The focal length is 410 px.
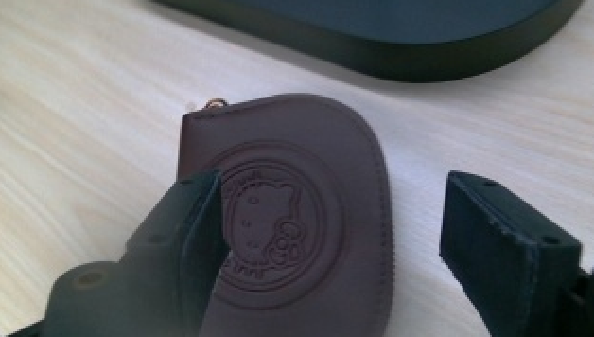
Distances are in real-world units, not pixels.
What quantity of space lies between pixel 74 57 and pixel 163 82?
0.251 ft

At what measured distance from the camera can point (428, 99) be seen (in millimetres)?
185

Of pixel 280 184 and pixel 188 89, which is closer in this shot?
pixel 280 184

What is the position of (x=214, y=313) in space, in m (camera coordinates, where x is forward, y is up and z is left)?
(0.146, -0.052, 0.030)

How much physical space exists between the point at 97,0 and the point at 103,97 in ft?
0.268

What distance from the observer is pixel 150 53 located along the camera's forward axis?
245 millimetres

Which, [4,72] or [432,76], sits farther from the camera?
[4,72]

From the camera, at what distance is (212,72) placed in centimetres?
22.6

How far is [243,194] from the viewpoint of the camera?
0.509 feet

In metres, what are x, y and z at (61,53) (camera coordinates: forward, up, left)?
(0.269, 0.075, 0.155)

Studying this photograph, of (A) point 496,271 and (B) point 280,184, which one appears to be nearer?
(A) point 496,271

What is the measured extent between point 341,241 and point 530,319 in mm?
76

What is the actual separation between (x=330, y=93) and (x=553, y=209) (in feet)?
0.350

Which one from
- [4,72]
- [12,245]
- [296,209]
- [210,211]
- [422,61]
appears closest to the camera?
[210,211]

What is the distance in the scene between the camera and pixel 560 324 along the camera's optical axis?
7.1 centimetres

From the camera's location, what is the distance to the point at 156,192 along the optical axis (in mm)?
209

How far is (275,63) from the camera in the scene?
0.710ft

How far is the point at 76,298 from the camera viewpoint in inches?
2.50

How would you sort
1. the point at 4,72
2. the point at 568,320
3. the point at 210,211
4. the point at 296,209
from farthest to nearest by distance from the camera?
the point at 4,72, the point at 296,209, the point at 210,211, the point at 568,320

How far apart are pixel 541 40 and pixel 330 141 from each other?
0.105 metres

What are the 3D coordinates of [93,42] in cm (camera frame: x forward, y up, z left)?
(26.4, 8.1, 13.1)

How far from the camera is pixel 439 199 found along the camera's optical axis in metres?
0.168

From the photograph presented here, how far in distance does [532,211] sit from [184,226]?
0.225ft
